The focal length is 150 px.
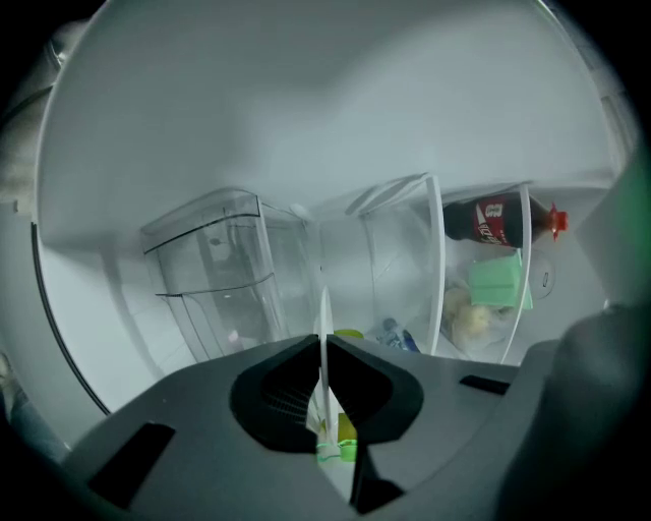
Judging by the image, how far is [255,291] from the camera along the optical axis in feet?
0.389

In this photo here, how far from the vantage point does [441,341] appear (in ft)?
1.166

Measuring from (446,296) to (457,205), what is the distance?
0.878 feet

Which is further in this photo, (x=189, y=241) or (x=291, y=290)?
(x=291, y=290)

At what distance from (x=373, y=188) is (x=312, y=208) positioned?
0.100m

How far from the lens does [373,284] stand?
1.427 ft

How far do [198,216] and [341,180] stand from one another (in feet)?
0.402

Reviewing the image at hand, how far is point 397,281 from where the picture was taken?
43.0 centimetres

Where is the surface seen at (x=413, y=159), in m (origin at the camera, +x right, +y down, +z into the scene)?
(0.066, -0.075, 0.091)

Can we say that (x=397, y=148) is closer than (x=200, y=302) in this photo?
Yes

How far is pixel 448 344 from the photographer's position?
1.102ft

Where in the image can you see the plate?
[323, 331]

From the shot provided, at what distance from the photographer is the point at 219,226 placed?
103 millimetres

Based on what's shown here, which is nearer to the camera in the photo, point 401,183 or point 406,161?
point 406,161

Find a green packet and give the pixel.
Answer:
(498, 280)

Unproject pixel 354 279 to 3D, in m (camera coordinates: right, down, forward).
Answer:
(0.090, 0.051, 0.434)

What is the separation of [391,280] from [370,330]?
0.176 meters

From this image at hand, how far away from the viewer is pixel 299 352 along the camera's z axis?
80 mm

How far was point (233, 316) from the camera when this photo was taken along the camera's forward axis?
0.120m

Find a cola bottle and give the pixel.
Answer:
(498,221)
